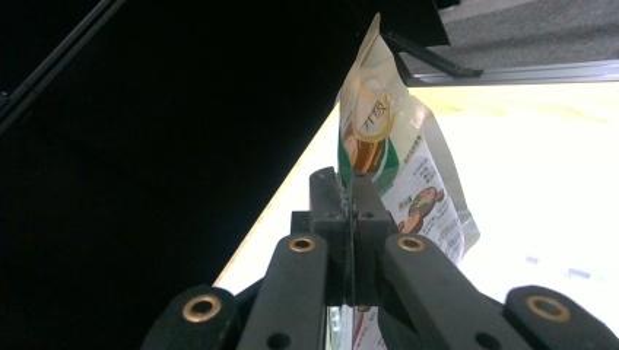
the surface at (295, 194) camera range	46 cm
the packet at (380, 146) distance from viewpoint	12 cm
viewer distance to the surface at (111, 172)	101 cm
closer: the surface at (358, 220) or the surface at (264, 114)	the surface at (358, 220)
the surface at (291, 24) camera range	125 cm
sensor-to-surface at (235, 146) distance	123 cm
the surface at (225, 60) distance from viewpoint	114 cm
